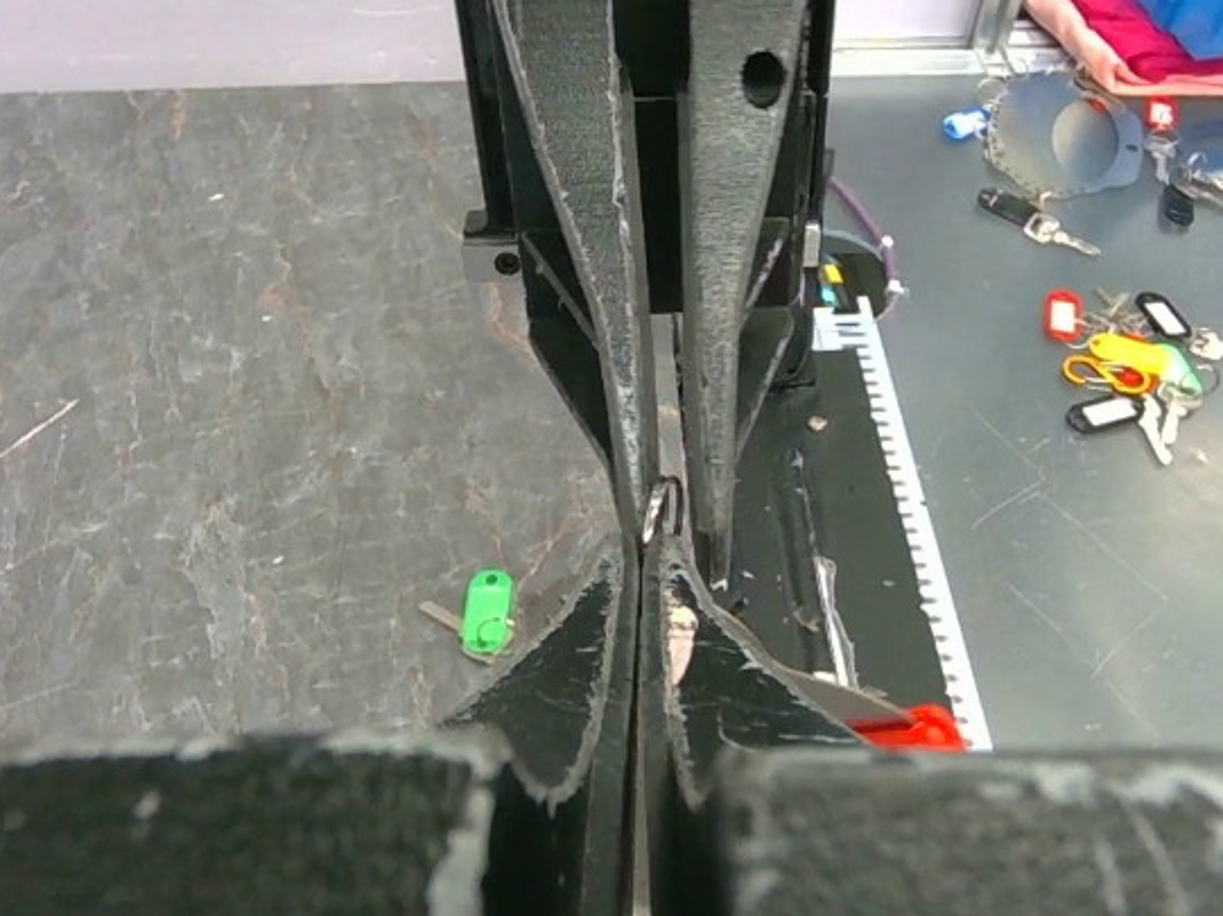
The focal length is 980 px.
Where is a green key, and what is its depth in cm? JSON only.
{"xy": [487, 598], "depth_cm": 50.6}
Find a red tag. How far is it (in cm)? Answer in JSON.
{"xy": [1059, 304], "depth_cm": 64.6}
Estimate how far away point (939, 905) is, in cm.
3.0
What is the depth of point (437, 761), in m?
0.034
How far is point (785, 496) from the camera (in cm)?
55.2
